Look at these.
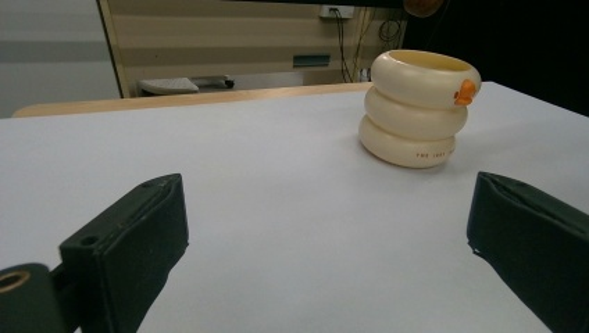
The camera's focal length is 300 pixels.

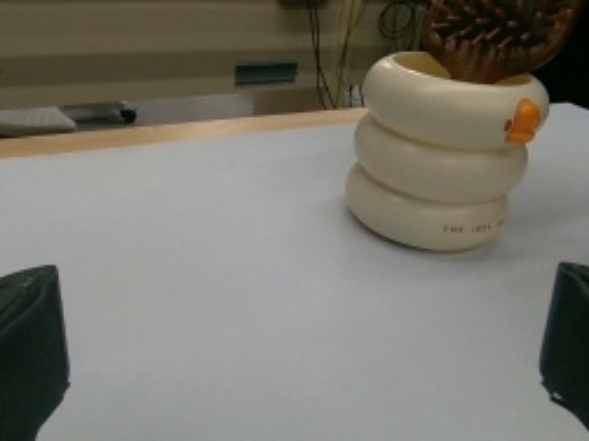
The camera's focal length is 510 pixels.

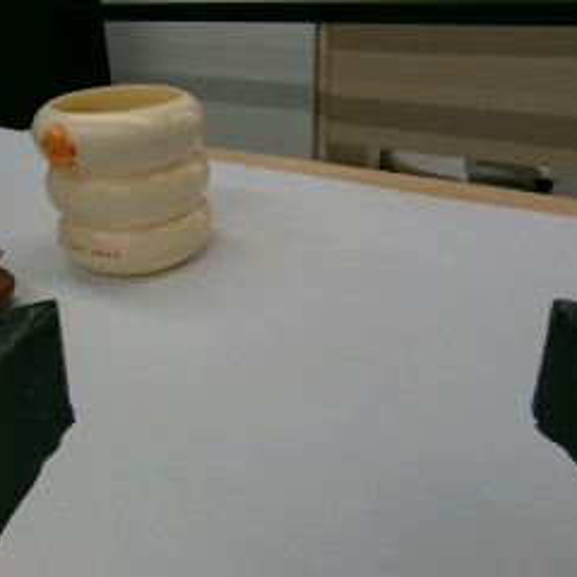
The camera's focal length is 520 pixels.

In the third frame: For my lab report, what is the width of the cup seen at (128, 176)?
Roughly 9.7 centimeters
